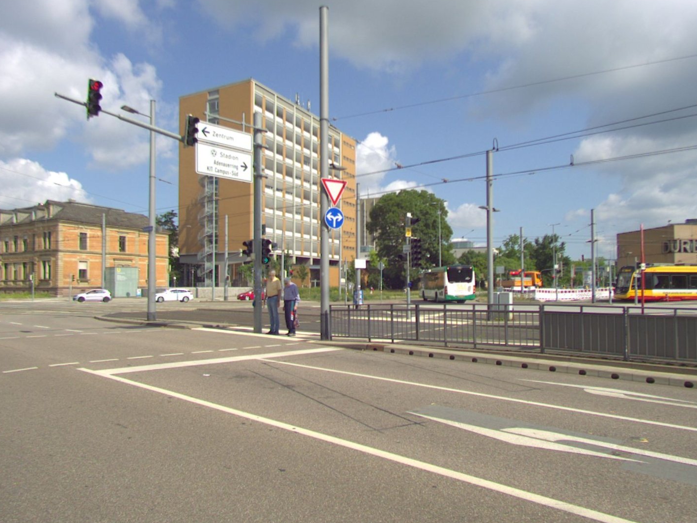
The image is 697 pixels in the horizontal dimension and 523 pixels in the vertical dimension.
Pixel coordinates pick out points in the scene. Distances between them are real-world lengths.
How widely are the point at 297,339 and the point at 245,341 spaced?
1.66m

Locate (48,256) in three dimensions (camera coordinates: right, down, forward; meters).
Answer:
(-43.13, -0.68, 68.46)

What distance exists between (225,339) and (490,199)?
13426 mm

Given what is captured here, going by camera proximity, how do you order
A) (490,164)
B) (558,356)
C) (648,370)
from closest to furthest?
(648,370)
(558,356)
(490,164)

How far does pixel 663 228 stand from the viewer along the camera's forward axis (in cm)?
5444

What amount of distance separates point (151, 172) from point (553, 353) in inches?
670

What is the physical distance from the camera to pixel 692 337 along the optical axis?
8.26 metres

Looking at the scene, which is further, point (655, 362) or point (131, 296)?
point (131, 296)

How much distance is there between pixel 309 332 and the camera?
17.7 m

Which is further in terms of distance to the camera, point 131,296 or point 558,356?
point 131,296

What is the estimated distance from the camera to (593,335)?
9.19m

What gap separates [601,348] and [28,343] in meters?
13.0

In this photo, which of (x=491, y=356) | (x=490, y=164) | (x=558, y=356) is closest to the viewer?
(x=558, y=356)

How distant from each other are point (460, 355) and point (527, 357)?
127 cm

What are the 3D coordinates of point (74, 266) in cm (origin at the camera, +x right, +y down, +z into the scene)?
(-3987, 77, 6946)

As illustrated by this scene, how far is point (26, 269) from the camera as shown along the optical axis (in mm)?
72091

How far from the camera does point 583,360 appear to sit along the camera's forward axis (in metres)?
9.14

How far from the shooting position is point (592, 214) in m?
38.7

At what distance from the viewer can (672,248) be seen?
53241mm

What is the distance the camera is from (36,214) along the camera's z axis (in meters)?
72.0

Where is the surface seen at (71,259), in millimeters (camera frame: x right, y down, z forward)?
(-40089, -318, 69208)

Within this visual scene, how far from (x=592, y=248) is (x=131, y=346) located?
36300 millimetres

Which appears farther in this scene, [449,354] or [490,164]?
[490,164]
